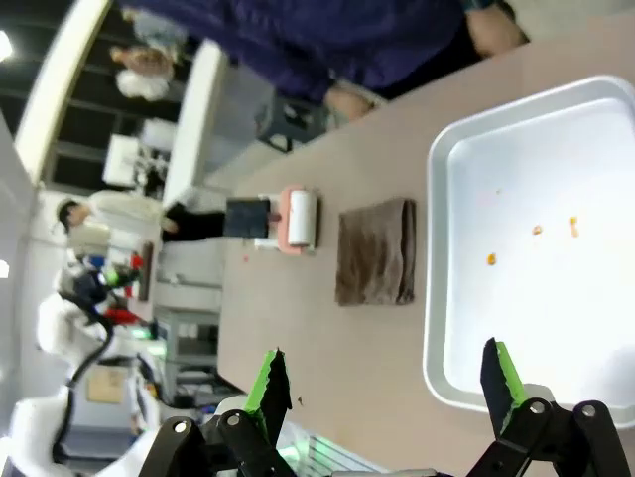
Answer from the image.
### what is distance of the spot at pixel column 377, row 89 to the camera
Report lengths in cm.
Seen from the camera, the spot at pixel column 377, row 89 lies at a depth of 60.9 cm.

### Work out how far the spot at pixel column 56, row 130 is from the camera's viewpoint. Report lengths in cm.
The photo places the spot at pixel column 56, row 130 at a depth of 414.6 cm.

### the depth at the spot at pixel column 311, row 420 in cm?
Relative to the camera, the spot at pixel column 311, row 420 sits at a depth of 61.8 cm.

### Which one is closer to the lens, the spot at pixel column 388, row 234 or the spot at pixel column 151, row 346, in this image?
Comparing how far the spot at pixel column 388, row 234 and the spot at pixel column 151, row 346 are from the camera, the nearer is the spot at pixel column 388, row 234.

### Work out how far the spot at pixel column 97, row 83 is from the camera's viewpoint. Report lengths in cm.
In this image, the depth of the spot at pixel column 97, row 83 is roughly 447.4 cm.

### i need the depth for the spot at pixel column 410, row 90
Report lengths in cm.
In camera coordinates, the spot at pixel column 410, row 90 has a depth of 58.3 cm.

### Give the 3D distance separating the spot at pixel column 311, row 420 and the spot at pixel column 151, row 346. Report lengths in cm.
Measured in 3D, the distance from the spot at pixel column 311, row 420 to the spot at pixel column 151, row 346 is 181.5 cm.

